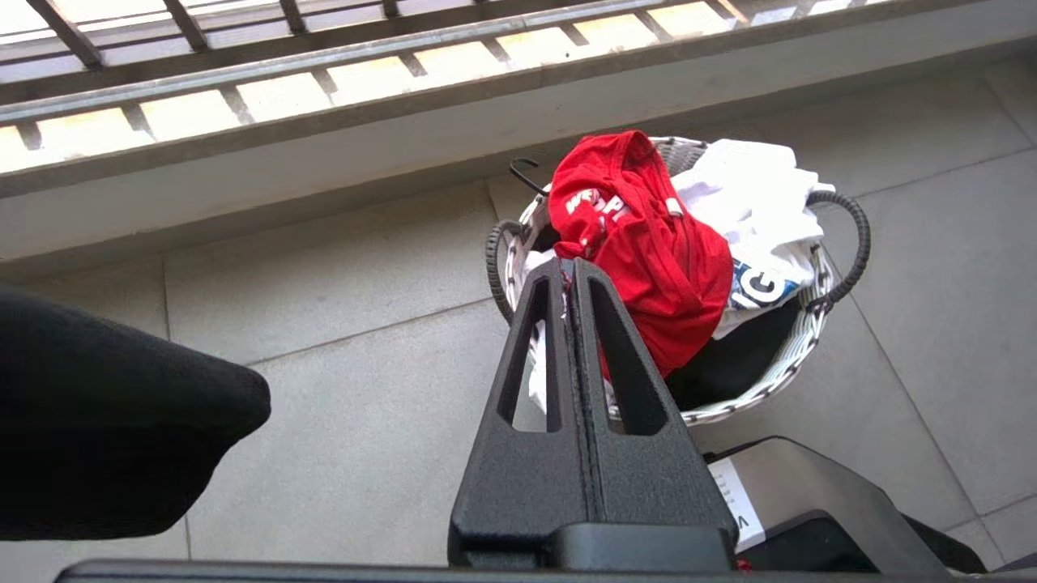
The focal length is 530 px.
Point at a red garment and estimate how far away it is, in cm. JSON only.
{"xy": [660, 252], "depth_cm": 50.7}
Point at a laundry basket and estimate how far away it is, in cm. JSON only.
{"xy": [527, 233], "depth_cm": 62.2}
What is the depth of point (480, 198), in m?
0.991
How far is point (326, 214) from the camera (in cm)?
95.7
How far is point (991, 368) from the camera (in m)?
0.933
